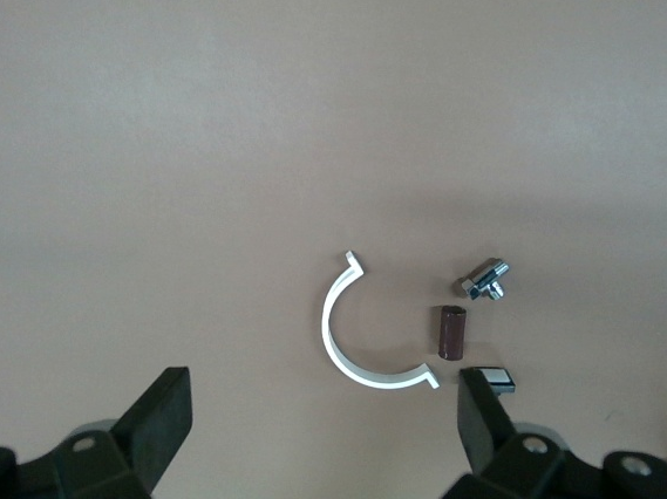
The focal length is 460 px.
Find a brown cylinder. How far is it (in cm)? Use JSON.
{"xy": [451, 314], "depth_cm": 53.9}
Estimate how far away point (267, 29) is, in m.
0.50
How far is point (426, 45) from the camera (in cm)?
51.2
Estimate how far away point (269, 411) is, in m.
0.58
